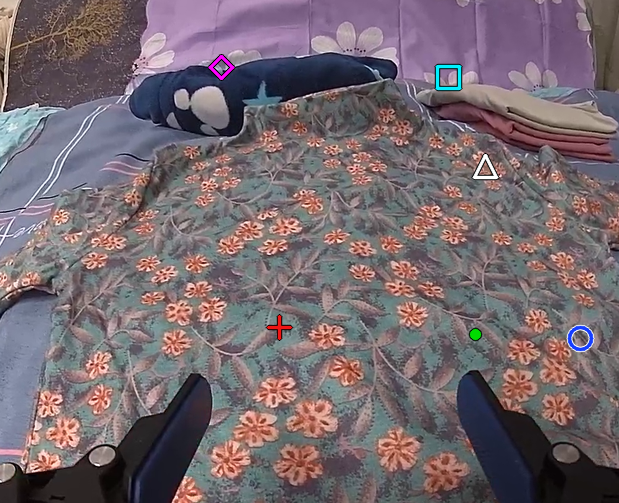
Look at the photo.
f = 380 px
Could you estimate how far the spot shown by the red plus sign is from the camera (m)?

approx. 0.207 metres

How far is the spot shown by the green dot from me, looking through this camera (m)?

approx. 0.194 metres

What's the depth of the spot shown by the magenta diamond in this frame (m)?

approx. 0.903 metres

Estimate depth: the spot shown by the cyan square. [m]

approx. 0.916 metres

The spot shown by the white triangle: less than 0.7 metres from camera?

yes

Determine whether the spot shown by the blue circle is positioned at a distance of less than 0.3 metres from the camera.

yes

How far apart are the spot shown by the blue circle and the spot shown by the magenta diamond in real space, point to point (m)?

approx. 0.984 metres

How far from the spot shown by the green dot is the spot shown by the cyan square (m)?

approx. 0.941 metres

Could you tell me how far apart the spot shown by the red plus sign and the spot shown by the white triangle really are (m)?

approx. 0.296 metres

